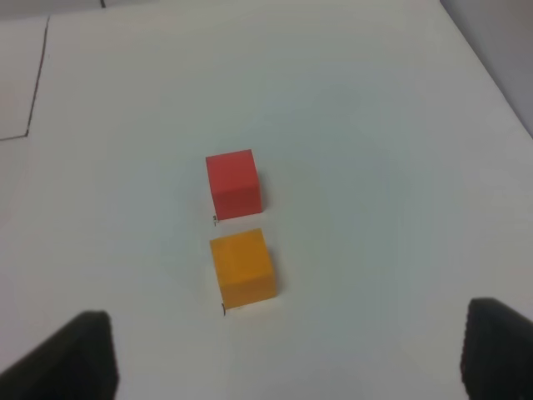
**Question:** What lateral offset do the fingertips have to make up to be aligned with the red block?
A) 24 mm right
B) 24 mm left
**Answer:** B

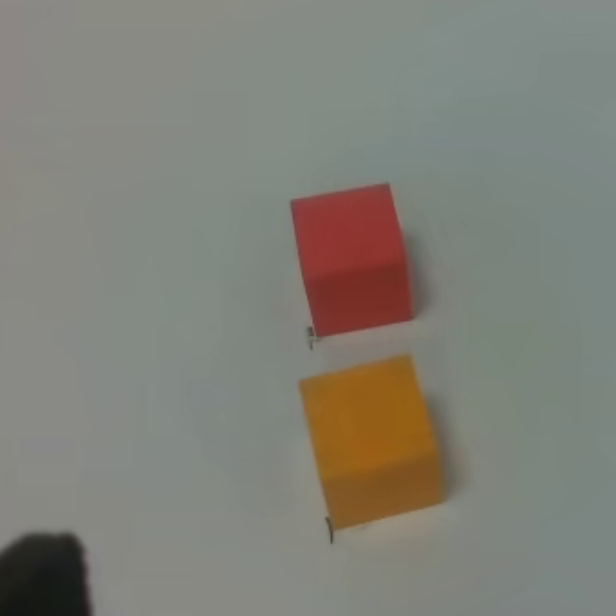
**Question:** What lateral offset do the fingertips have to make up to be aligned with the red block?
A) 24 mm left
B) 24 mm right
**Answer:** A

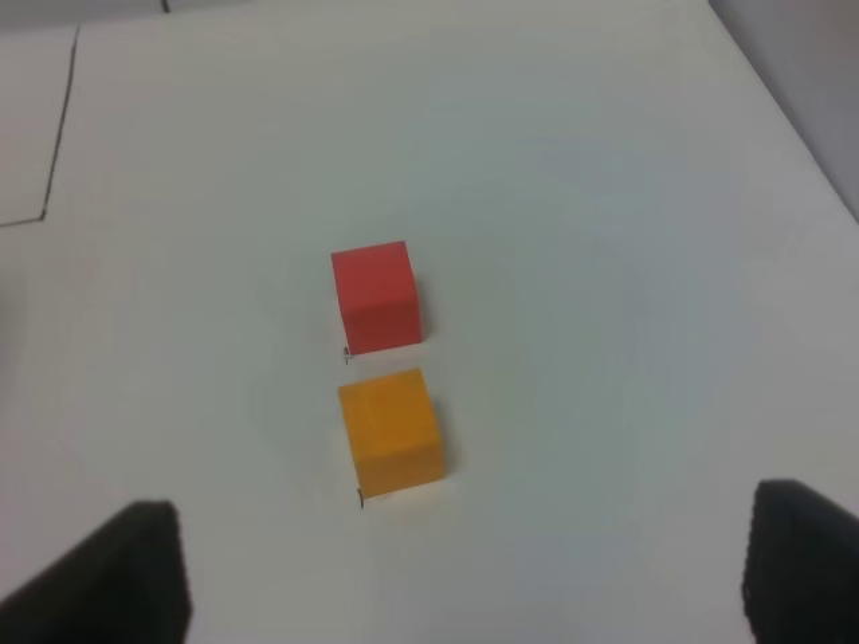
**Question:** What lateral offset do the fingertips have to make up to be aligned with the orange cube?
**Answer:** 14 mm left

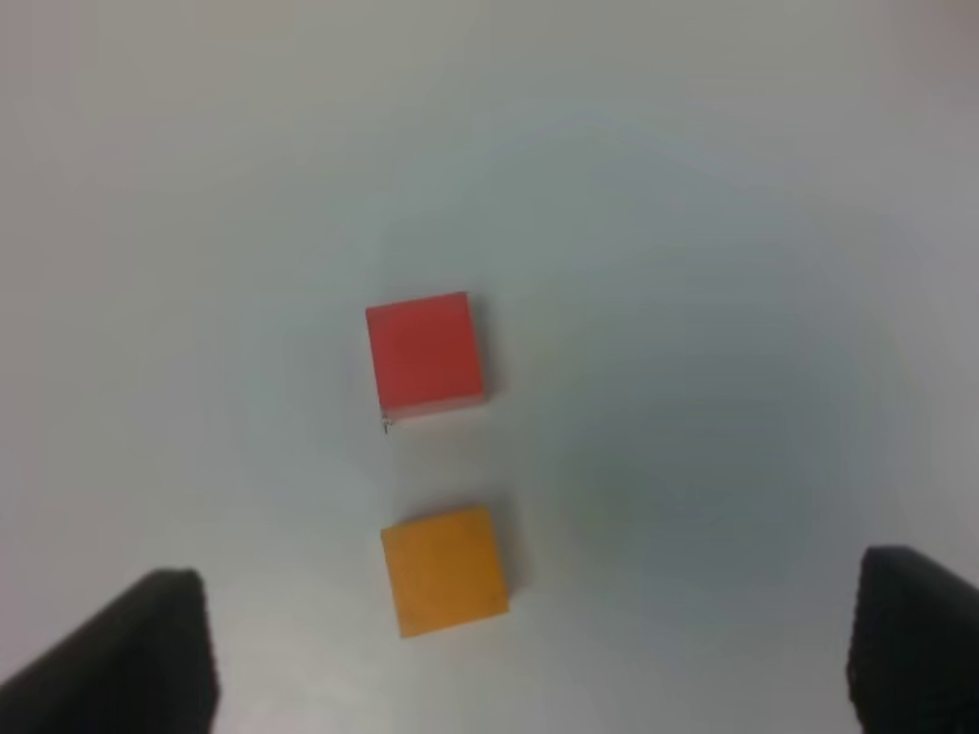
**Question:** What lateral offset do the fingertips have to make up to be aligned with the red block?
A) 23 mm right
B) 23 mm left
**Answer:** B

